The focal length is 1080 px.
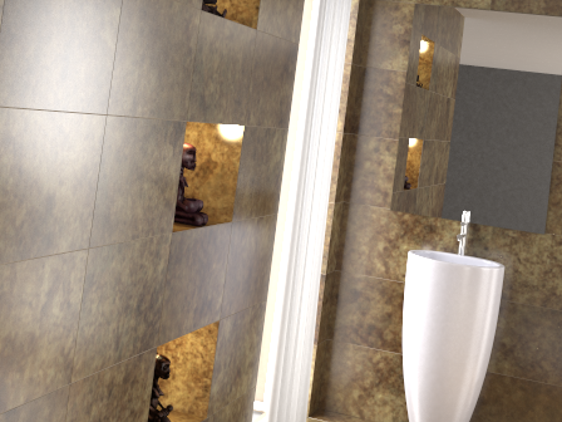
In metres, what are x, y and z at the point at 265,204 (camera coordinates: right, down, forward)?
(-0.06, -0.03, 4.41)

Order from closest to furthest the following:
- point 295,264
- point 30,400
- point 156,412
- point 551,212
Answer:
point 30,400 < point 156,412 < point 295,264 < point 551,212

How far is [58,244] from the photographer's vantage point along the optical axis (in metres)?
2.74

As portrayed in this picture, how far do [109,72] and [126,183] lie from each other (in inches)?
14.4

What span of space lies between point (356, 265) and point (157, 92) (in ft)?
9.02

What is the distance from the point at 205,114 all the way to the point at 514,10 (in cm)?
245

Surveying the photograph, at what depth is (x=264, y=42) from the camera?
4.08m

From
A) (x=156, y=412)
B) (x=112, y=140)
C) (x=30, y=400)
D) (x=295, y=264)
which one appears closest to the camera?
(x=30, y=400)

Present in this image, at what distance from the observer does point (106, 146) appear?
2.91 meters

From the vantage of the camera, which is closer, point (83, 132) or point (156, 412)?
point (83, 132)

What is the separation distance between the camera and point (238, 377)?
4412 millimetres

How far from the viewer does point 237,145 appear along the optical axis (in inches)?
158

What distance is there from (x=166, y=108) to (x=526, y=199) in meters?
2.72

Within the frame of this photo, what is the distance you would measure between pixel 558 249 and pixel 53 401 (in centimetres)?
326

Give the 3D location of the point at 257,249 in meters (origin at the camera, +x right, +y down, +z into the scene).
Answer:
(-0.09, 0.15, 4.40)

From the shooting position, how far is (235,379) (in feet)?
14.3

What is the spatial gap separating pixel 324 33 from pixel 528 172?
139 centimetres

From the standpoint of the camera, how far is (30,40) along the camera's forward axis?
7.99ft

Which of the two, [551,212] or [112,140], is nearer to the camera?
[112,140]

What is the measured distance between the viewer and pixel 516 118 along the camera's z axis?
548 cm

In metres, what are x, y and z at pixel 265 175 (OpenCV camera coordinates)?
(-0.06, -0.15, 4.35)

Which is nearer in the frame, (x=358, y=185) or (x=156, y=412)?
(x=156, y=412)

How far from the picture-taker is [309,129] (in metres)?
4.70
